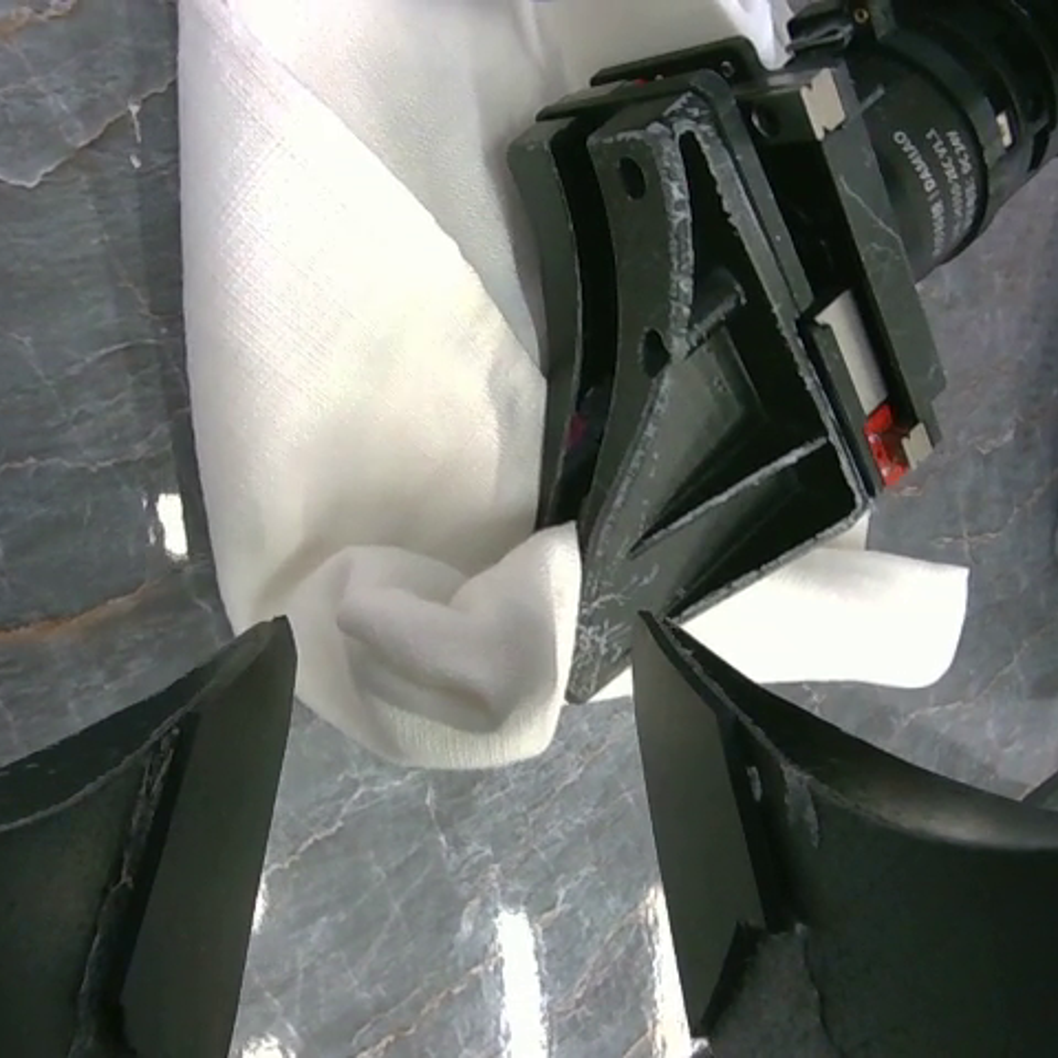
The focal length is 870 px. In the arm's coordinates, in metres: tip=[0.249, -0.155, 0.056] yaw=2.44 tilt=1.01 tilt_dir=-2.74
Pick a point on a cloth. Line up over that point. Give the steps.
Cloth: pixel (362, 298)
Spot straight below the gripper: (377, 623)
Error right in the picture ≈ 0.001 m
Error up in the picture ≈ 0.067 m
Picture right, in the arm's axes = (cos(yaw), sin(yaw)) = (cos(2.44), sin(2.44)) = (-0.764, 0.645)
Picture up, in the arm's axes = (-sin(yaw), cos(yaw)) = (-0.645, -0.764)
Move = error right × picture right + error up × picture up = 0.001 × (-0.764, 0.645) + 0.067 × (-0.645, -0.764) = (-0.044, -0.051) m
Target = tip + move = (0.249, -0.155) + (-0.044, -0.051) = (0.205, -0.206) m
Length of the move = √((-0.044)² + (-0.051)²) = 0.067 m
Lined up before moving (within 0.02 m)? 0.067 ≥ 0.02, so no
